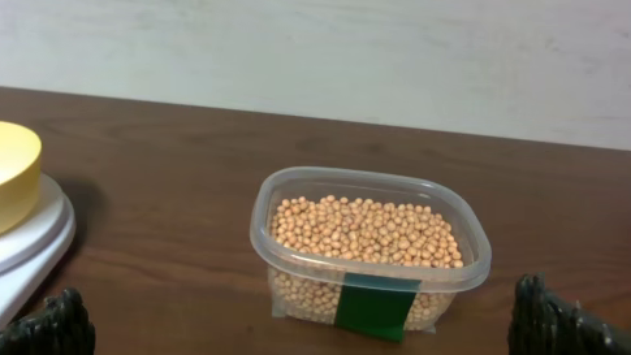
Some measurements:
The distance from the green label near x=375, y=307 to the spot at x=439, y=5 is 0.436 m.
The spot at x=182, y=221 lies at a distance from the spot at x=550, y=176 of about 0.469 m.
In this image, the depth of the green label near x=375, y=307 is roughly 0.277 m.
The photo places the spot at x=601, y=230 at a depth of 0.466 m.
